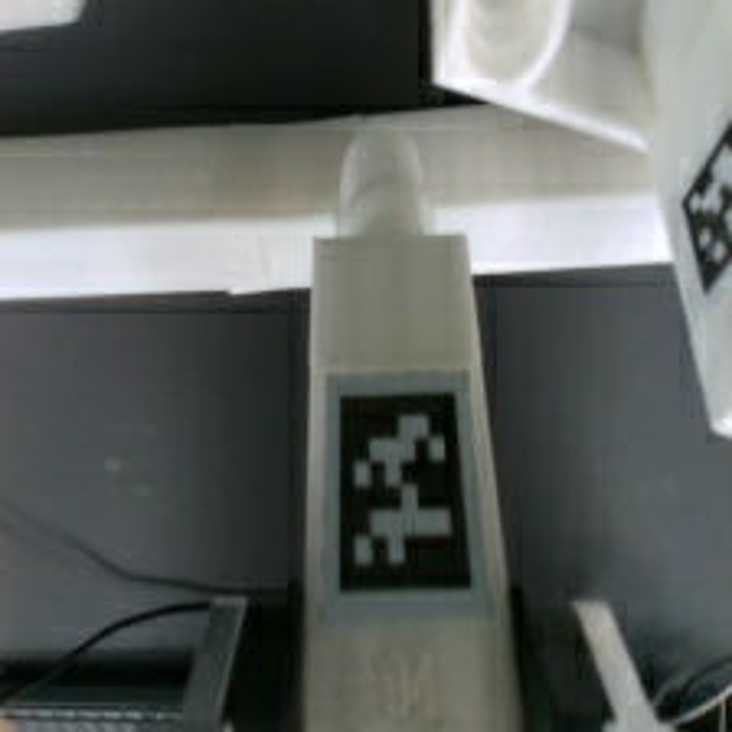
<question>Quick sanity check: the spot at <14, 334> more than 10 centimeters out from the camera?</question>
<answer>yes</answer>
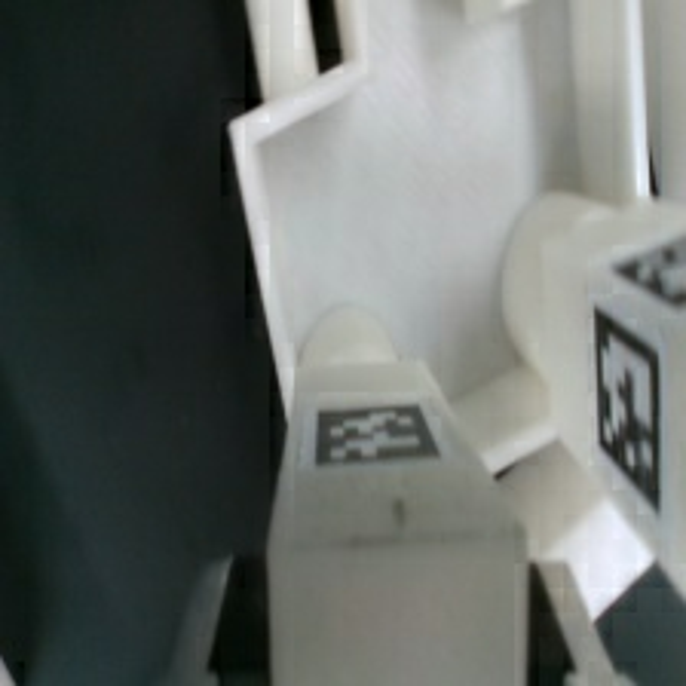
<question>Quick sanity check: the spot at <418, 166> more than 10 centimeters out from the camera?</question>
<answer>yes</answer>
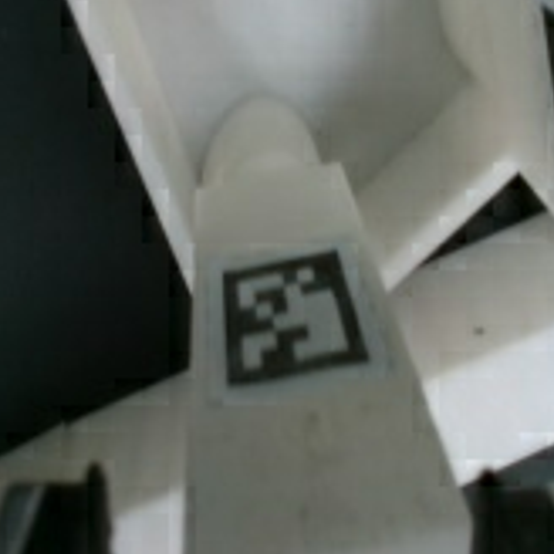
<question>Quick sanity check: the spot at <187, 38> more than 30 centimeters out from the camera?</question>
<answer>no</answer>
